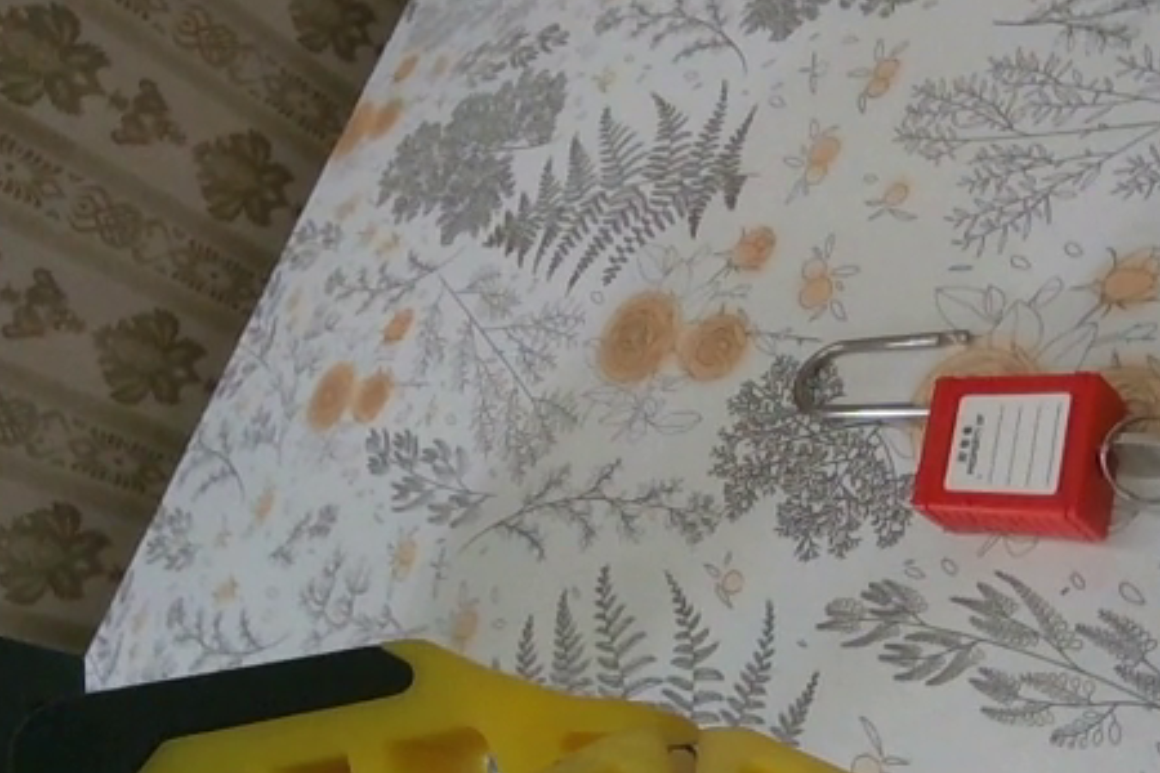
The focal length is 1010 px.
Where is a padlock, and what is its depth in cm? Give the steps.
Pixel: (1019, 454)
Opposite edges: (973, 532), (1021, 377)
Size in pixels = √((1021 - 973)² + (532 - 377)²) = 162 px
Actual size ≈ 4.2 cm
Depth = focal length · actual size / size in pixels = 1010 · 4.2 / 162 = 26.2 cm
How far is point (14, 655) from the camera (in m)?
0.13
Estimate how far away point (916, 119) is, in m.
0.35
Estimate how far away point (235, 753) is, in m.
0.10
